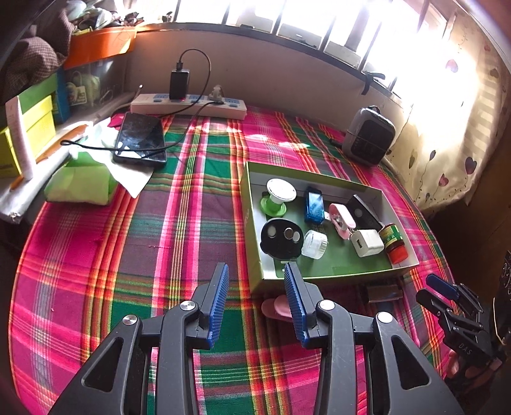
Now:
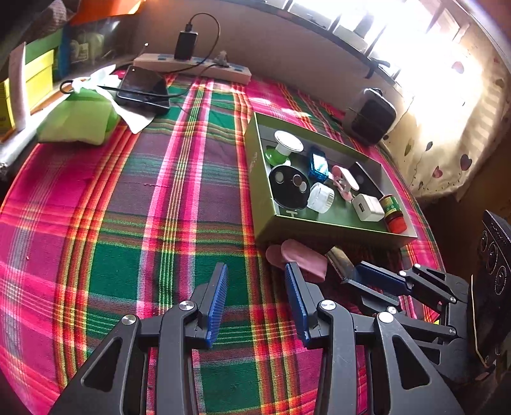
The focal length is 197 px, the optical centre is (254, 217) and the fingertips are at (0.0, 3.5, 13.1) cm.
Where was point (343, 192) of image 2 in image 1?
[340, 230]
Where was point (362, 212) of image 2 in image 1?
[360, 248]
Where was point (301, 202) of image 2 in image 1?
[295, 252]
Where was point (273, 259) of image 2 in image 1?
[268, 311]
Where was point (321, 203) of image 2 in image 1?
[314, 251]
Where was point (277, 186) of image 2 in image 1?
[269, 241]
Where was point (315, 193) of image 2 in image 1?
[308, 241]
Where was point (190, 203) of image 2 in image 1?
[190, 263]
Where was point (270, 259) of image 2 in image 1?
[264, 312]
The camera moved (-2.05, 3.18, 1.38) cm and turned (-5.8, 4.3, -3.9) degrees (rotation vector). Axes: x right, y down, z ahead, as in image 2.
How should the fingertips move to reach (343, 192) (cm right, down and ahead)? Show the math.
In image 1: (340, 230)
Lens distortion: too large to triangulate
Estimated depth ≈ 22.9 cm
Right of the camera ≈ 11.1 cm
Down from the camera ≈ -3.1 cm
From the fingertips = (right, down, depth) - fingertips = (11.1, -3.1, 22.9) - (0.0, 3.5, 13.1) = (11.1, -6.6, 9.8) cm
Between the fingers? no
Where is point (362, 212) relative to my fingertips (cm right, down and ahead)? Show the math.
In image 1: (360, 248)
Lens distortion: noticeable, but triangulation still works here
Corrected for the turn = (360, 248) rotated by (5.8, -4.3, 3.9) degrees = (339, 233)
Parallax in x = 339 - 362 = -23 px
Pixels from centre = 339 - 254 = 85 px
Depth = (focal length × move right - pixels from centre × move ahead) / parallax = (197 × (-2.05) - 85 × 1.38) / (-23) = (-403.85 - 117.3) / (-23) = -521.15 / (-23) = 22.7 cm
Right of the camera ≈ 13.8 cm
Down from the camera ≈ -0.6 cm
From the fingertips = (right, down, depth) - fingertips = (13.8, -0.6, 22.7) - (0.0, 3.5, 13.1) = (13.8, -4.1, 9.6) cm
Between the fingers? no
